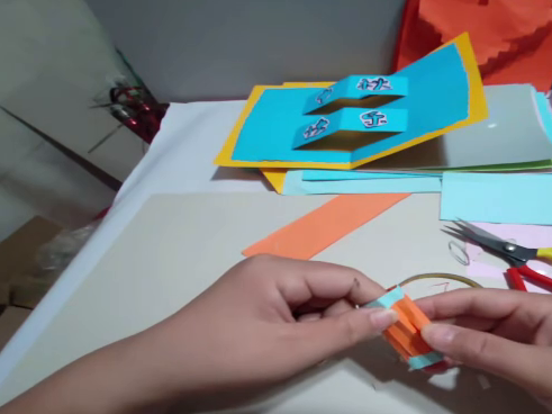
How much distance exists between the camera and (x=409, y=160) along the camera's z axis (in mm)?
369

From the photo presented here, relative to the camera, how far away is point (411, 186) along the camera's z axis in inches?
13.34

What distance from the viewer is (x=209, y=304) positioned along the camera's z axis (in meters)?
0.158

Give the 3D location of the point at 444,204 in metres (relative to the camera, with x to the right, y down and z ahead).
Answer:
(0.158, -0.006, 0.309)

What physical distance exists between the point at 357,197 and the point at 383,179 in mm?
40

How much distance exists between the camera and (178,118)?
608mm

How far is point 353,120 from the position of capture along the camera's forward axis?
0.381 meters

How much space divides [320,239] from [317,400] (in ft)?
0.558

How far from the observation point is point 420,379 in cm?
19.2

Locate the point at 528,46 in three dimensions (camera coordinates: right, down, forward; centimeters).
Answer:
(31.0, -26.7, 41.7)

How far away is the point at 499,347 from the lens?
0.402 ft

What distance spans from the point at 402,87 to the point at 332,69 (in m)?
0.149

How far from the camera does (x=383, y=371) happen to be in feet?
0.670

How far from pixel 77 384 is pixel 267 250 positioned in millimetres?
185

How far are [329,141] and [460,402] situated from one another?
0.348 meters

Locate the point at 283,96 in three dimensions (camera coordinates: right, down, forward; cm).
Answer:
(1.7, -19.0, 51.3)

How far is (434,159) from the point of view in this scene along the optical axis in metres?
0.359

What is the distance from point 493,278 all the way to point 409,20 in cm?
42.0
